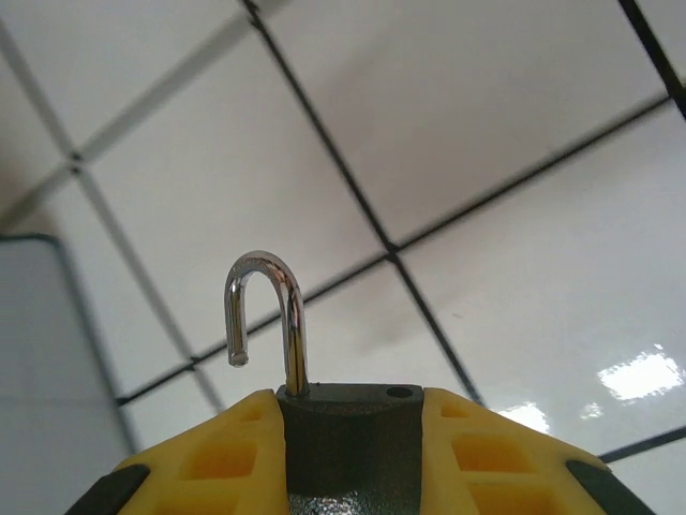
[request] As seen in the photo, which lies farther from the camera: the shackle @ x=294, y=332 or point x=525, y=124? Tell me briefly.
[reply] For the shackle @ x=294, y=332 versus point x=525, y=124, the deeper object is point x=525, y=124.
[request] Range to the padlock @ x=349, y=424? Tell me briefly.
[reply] The padlock @ x=349, y=424 appears at a camera distance of 8.2 centimeters.
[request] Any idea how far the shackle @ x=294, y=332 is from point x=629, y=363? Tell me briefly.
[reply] The shackle @ x=294, y=332 and point x=629, y=363 sit about 11.6 centimeters from each other.
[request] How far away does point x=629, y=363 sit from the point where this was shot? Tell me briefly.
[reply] Measured from the camera, point x=629, y=363 is 14.1 centimeters away.
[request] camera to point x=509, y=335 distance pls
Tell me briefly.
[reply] Point x=509, y=335 sits 14.9 centimeters from the camera.
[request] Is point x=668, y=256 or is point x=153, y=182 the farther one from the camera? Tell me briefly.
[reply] Of the two, point x=668, y=256 and point x=153, y=182, the farther is point x=153, y=182.
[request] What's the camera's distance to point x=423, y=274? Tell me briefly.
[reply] The depth of point x=423, y=274 is 15.2 centimeters.
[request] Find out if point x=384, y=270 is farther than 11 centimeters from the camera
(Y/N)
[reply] Y
